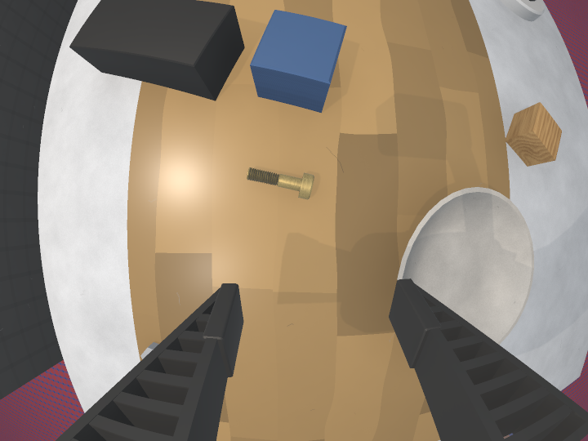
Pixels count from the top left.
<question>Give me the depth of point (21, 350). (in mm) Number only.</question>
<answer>268</answer>
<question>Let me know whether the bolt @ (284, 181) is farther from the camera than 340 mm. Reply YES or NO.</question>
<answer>NO</answer>
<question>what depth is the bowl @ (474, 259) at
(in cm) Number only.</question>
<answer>16.6</answer>
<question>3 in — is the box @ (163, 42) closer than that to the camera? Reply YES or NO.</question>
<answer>NO</answer>
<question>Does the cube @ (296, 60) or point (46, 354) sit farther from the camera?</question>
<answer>point (46, 354)</answer>
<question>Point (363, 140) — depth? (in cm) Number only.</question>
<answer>16.9</answer>
